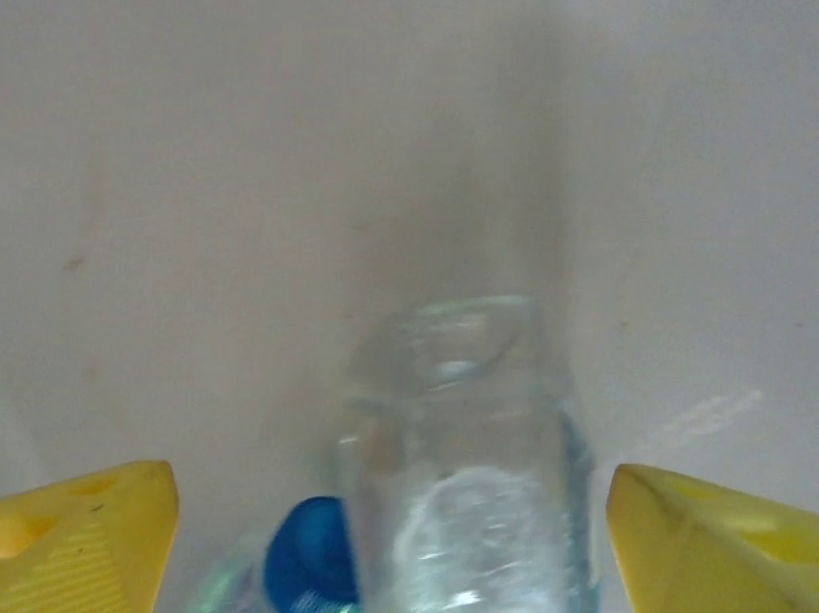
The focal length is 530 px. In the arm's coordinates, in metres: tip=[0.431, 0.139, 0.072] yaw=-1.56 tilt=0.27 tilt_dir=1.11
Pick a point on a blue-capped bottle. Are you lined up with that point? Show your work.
Blue-capped bottle: pixel (291, 576)
Going straight down, the gripper lands at: (442, 356)
Gap right in the image ≈ -0.032 m
Gap up in the image ≈ -0.047 m
Image right, in the arm's axes = (cos(yaw), sin(yaw)) = (cos(-1.56), sin(-1.56)) = (0.011, -1.000)
Image up, in the arm's axes = (-sin(yaw), cos(yaw)) = (1.000, 0.011)
Move = gap right * image right + gap up * image up = -0.032 * (0.011, -1.000) + (-0.047) * (1.000, 0.011) = (-0.047, 0.031) m
New position = tip + move = (0.431, 0.139) + (-0.047, 0.031) = (0.384, 0.170) m
Distance to move = sqrt((-0.047)^2 + 0.031^2) = 0.056 m
Lined up (within 0.02 m)? 0.056 >= 0.02, so no
